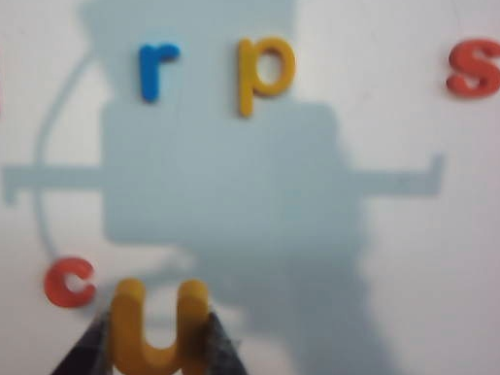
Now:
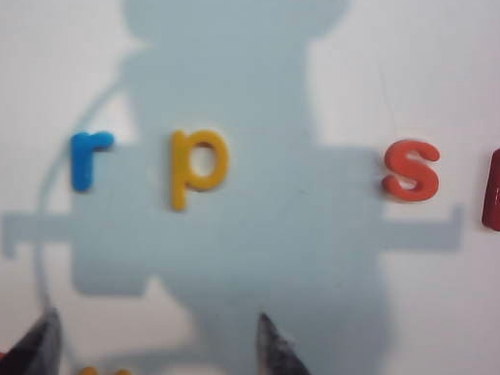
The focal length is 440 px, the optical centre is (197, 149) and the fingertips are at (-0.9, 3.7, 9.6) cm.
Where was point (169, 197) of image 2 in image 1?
[236, 105]
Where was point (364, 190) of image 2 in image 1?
[429, 90]
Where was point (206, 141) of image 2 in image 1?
[272, 48]
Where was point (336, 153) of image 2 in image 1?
[402, 55]
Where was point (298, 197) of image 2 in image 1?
[364, 100]
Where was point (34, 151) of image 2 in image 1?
[102, 65]
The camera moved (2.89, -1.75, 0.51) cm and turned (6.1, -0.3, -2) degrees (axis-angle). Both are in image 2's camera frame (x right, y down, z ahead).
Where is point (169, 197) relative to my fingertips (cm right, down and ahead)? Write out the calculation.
Match in image 1: (236, 105)
Lens distortion: small
With the camera's turn undone = (236, 105) rotated by (-6.1, 0.3, 2) degrees = (239, 153)
Shift in x = 239 − 169 = 70 px
Pixels from centre = 239 − 197 = 42 px
Depth = (focal length × move right − pixels from centre × move ahead) / shift = (440 × 2.89 − 42 × 0.51) / 70 = (1271.6 − 21.42) / 70 = 1250.18 / 70 = 17.9 cm
Right of the camera = (x − centre x) × depth / focal length = (169 − 197) × 17.9 / 440 = -1.1 cm
Down from the camera = (y − centre y) × depth / focal length = (197 − 149) × 17.9 / 440 = 2.0 cm
From the fingertips = (right, down, depth) − fingertips = (-1.1, 2.0, 17.9) − (-0.9, 3.7, 9.6) = (-0.2, -1.7, 8.3) cm
If I closed now, would that point be between the fingertips? no
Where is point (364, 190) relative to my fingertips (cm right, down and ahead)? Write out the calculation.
Match in image 1: (429, 90)
Lens distortion: small
With the camera's turn undone = (429, 90) rotated by (-6.1, 0.3, 2) degrees = (431, 145)
Shift in x = 431 − 364 = 67 px
Pixels from centre = 431 − 197 = 234 px
Depth = (focal length × move right − pixels from centre × move ahead) / shift = (440 × 2.89 − 234 × 0.51) / 67 = (1271.6 − 119.34) / 67 = 1152.26 / 67 = 17.2 cm
Right of the camera = (x − centre x) × depth / focal length = (364 − 197) × 17.2 / 440 = 6.5 cm
Down from the camera = (y − centre y) × depth / focal length = (190 − 149) × 17.2 / 440 = 1.6 cm
From the fingertips = (right, down, depth) − fingertips = (6.5, 1.6, 17.2) − (-0.9, 3.7, 9.6) = (7.4, -2.1, 7.6) cm
If I closed now, would that point be between the fingertips? no
